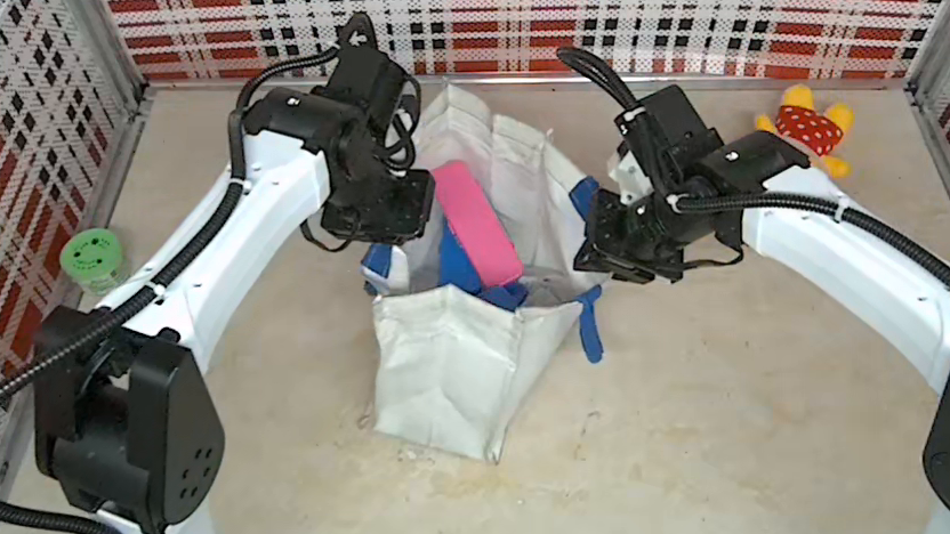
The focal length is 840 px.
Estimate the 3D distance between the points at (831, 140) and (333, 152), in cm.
74.4
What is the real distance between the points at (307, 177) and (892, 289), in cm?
39.0
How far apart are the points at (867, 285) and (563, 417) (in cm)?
45.2
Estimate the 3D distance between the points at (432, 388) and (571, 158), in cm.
27.9
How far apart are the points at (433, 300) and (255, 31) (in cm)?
64.0
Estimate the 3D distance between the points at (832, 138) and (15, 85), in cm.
102.2
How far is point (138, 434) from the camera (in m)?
0.468
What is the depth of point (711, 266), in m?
0.697
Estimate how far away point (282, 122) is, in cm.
61.1
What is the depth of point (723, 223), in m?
0.628
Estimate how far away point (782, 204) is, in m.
0.573
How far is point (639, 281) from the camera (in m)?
0.789
